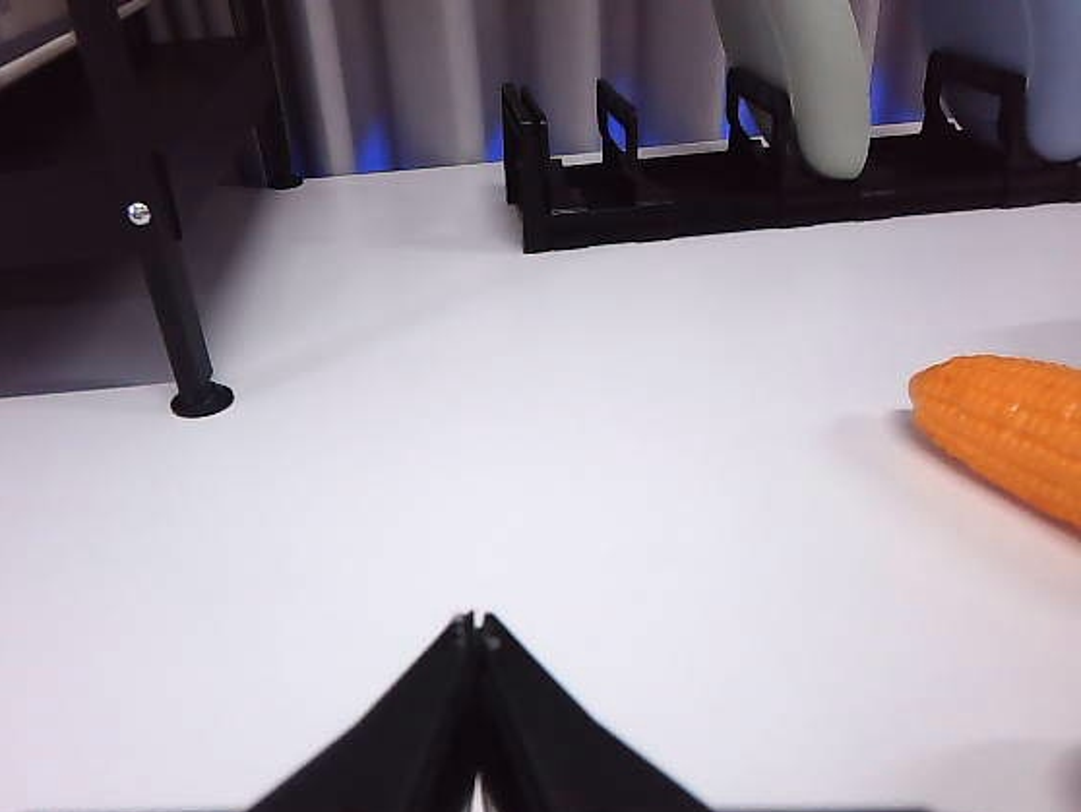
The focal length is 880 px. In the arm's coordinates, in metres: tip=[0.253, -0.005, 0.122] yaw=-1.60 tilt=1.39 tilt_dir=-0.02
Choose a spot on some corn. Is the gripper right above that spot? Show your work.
Corn: at (1006, 415)
Spot straight below the gripper: below the image
Error right in the image ≈ 0.176 m
Error up in the image ≈ 0.164 m
Image right, in the arm's axes = (cos(yaw), sin(yaw)) = (cos(-1.60), sin(-1.60)) = (-0.029, -1.000)
Image up, in the arm's axes = (-sin(yaw), cos(yaw)) = (1.000, -0.029)
Move = error right * image right + error up * image up = 0.176 * (-0.029, -1.000) + 0.164 * (1.000, -0.029) = (0.159, -0.181) m
Target = tip + move = (0.253, -0.005) + (0.159, -0.181) = (0.412, -0.186) m
Distance to move = sqrt(0.159^2 + (-0.181)^2) = 0.241 m
Lined up (within 0.02 m)? 0.241 >= 0.02, so no
